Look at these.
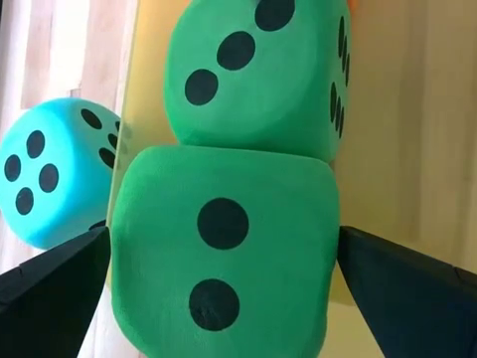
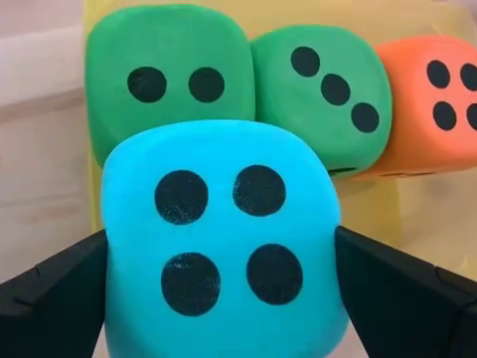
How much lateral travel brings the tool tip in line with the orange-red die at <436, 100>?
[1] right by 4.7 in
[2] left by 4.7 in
[1] right by 4.7 in
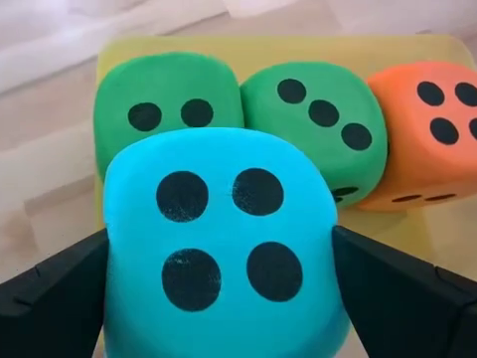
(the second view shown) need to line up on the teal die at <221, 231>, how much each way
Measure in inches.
left by 0.1 in, then up by 0.4 in
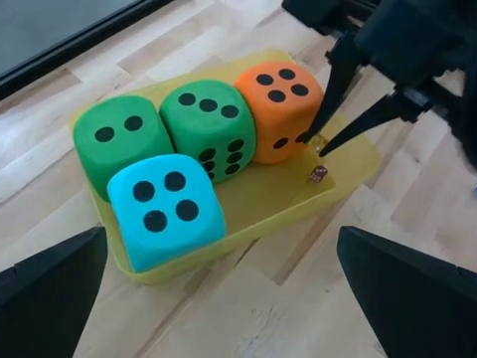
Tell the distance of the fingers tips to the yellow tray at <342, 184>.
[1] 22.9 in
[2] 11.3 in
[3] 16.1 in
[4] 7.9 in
[2] 11.3 in
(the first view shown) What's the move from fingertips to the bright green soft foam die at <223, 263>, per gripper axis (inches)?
left by 0.1 in, then down by 0.1 in, then back by 0.4 in
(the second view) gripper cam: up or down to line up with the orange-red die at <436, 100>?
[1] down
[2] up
[2] up
